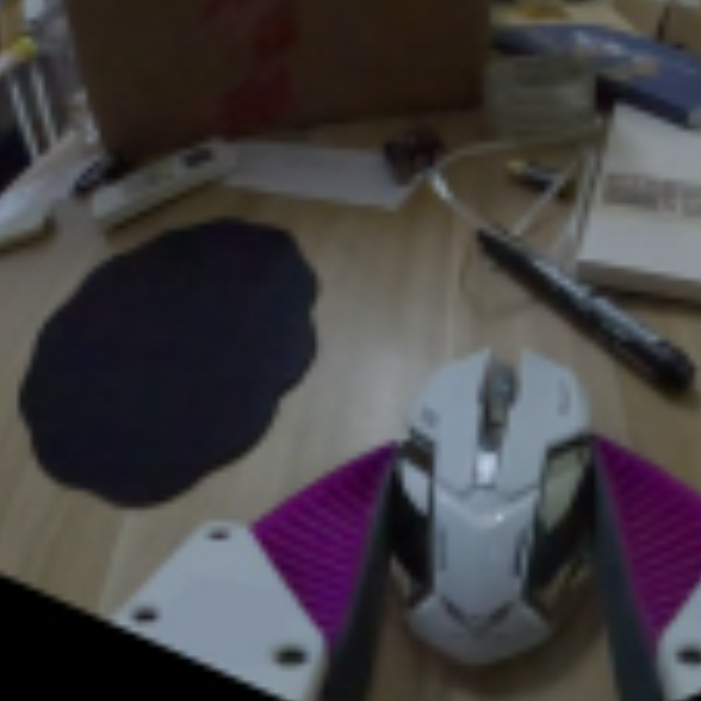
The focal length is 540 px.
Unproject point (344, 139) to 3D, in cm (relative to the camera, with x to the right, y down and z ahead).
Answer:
(-1.0, -18.1, 44.9)

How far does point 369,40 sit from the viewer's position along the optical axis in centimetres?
41.4

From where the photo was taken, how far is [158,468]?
239mm

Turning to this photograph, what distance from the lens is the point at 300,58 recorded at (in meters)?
0.432

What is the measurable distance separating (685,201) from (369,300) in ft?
0.648

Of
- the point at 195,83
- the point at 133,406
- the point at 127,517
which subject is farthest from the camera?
the point at 195,83

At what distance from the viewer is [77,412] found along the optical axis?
0.274m

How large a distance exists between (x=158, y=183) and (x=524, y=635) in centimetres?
41.5

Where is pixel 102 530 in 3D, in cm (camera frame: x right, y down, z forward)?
(-11.8, 8.7, 21.9)

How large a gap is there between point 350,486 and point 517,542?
42 millimetres

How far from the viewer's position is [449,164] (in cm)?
38.4

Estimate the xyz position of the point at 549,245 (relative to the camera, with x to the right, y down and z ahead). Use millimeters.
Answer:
(114, -60, 294)

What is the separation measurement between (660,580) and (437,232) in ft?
0.885

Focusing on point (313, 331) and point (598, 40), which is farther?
point (598, 40)

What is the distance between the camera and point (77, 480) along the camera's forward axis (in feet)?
0.788

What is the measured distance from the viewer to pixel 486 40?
40.8 centimetres

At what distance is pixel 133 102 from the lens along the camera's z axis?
475 millimetres

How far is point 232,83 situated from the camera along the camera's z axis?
45.5 cm

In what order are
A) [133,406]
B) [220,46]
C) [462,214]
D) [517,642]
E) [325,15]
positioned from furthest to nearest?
[220,46], [325,15], [462,214], [133,406], [517,642]

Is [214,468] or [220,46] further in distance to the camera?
[220,46]

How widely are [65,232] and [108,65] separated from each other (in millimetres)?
170

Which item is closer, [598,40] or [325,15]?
[325,15]

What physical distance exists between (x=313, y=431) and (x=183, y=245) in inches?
7.76
